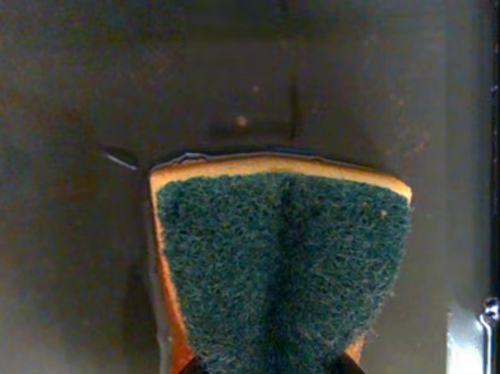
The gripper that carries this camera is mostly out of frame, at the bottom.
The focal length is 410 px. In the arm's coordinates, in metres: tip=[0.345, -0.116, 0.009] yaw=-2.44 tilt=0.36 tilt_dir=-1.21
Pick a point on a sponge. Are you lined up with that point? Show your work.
Sponge: at (281, 278)
Where the gripper would land: (268, 373)
Error right in the image ≈ 0.002 m
Error up in the image ≈ 0.024 m
Image right, in the arm's axes = (cos(yaw), sin(yaw)) = (cos(-2.44), sin(-2.44)) = (-0.764, -0.645)
Image up, in the arm's axes = (-sin(yaw), cos(yaw)) = (0.645, -0.764)
Move = error right * image right + error up * image up = 0.002 * (-0.764, -0.645) + 0.024 * (0.645, -0.764) = (0.014, -0.020) m
Target = tip + move = (0.345, -0.116) + (0.014, -0.020) = (0.359, -0.136) m
Length of the move = sqrt(0.014^2 + (-0.020)^2) = 0.024 m
Lined up (within 0.02 m)? 0.024 >= 0.02, so no
